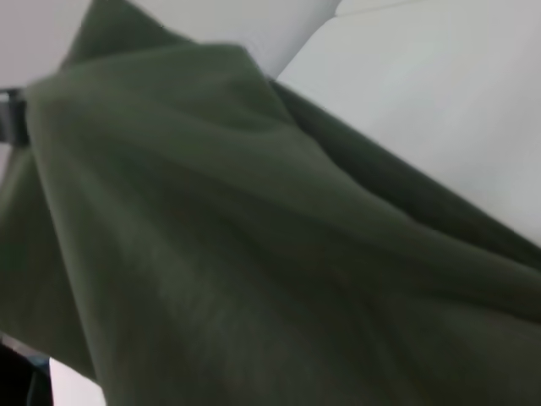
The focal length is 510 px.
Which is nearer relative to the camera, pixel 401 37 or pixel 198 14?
pixel 401 37

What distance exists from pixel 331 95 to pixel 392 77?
89mm

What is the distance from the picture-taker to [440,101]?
1.366 feet

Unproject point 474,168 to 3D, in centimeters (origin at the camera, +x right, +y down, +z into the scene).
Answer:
(13.2, -2.5, 34.1)

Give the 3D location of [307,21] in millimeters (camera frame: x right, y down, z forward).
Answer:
(48, -277, 775)

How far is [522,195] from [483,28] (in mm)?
205

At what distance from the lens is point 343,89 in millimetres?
560

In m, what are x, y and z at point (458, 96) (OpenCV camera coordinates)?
(0.143, -0.085, 0.404)

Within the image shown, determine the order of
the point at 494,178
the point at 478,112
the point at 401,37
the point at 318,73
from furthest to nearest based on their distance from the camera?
the point at 318,73 > the point at 401,37 > the point at 478,112 > the point at 494,178

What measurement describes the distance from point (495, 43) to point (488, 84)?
4.9 cm

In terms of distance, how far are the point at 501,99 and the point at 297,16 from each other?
46.8 cm

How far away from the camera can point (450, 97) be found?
41.1 cm

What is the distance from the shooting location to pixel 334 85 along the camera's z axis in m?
0.58

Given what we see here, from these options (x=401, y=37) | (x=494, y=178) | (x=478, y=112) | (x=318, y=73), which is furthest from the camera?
(x=318, y=73)

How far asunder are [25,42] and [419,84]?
1.572 ft

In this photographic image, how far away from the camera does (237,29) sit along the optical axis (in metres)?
0.73

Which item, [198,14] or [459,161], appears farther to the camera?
[198,14]

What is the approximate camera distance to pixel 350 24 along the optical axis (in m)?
0.67

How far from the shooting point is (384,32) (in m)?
0.58

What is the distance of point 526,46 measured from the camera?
384mm

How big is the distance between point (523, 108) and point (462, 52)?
0.373 ft

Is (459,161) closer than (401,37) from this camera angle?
Yes

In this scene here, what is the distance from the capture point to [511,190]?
1.009ft
